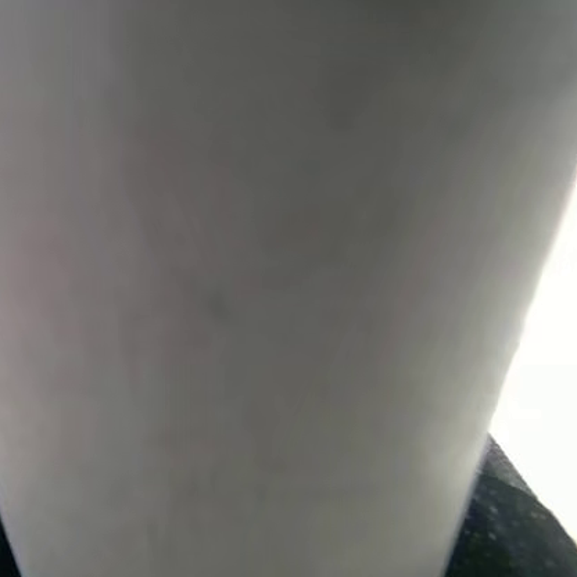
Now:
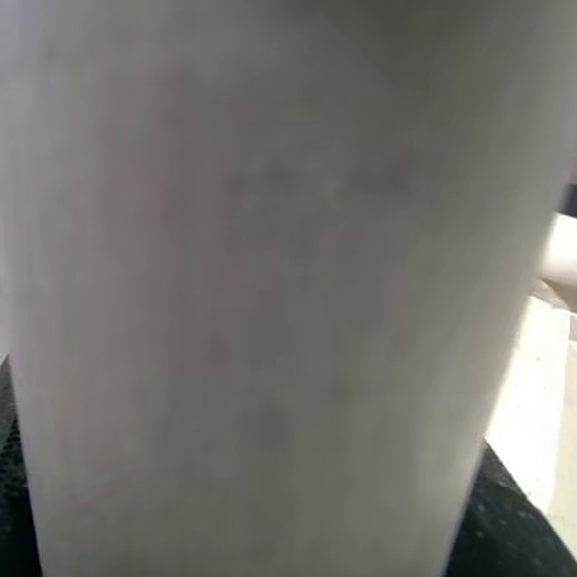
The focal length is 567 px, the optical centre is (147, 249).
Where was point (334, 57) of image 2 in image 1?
out of view
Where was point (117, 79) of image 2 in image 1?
out of view
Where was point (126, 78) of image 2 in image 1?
out of view
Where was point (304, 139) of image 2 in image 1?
out of view
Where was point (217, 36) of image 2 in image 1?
out of view
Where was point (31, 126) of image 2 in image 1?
out of view
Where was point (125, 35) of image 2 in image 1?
out of view
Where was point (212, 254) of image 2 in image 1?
out of view
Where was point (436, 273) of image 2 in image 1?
out of view
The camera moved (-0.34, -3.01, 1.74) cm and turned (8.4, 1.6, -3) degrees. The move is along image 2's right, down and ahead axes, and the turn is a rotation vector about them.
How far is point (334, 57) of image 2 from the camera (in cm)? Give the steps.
Match in image 1: out of view, so can't triangulate
Estimated depth: about 4.5 cm
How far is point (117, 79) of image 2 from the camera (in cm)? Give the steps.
Match in image 1: out of view, so can't triangulate
Estimated depth: about 4.8 cm
